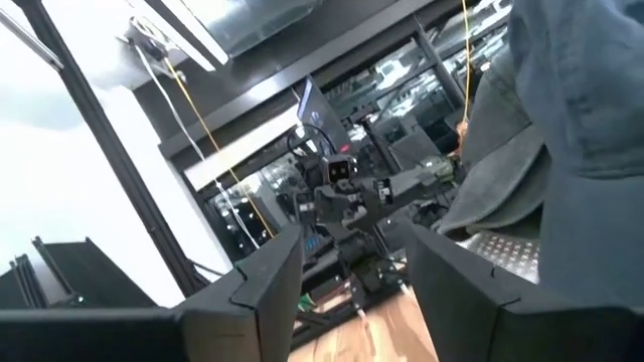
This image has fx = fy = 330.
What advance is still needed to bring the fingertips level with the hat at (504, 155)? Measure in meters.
0.196
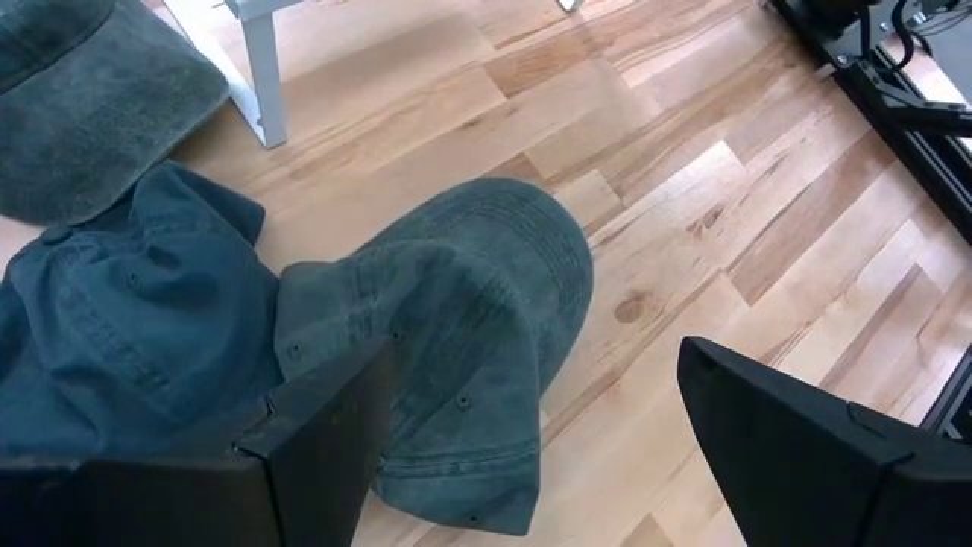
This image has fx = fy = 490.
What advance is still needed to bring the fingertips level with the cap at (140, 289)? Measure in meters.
0.131
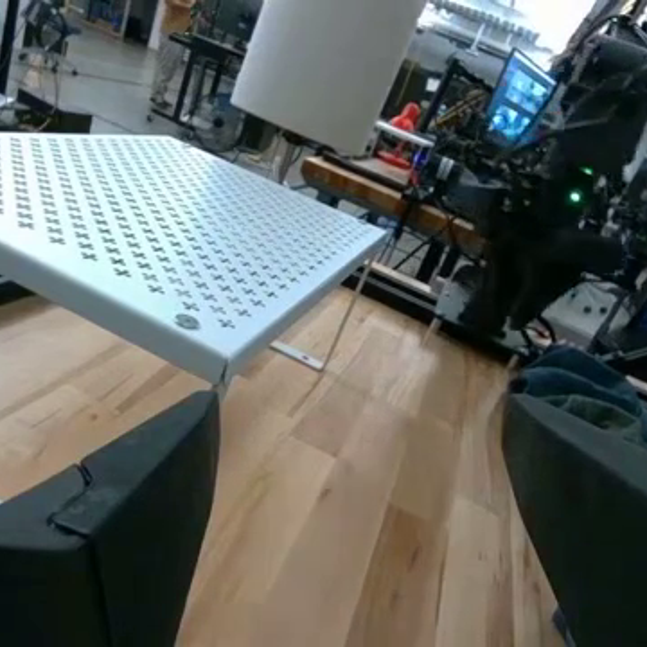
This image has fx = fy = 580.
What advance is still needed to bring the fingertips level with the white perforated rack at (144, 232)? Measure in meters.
0.192
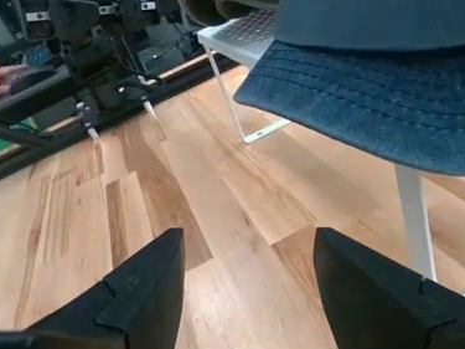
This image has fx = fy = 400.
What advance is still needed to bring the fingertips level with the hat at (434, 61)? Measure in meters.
0.057
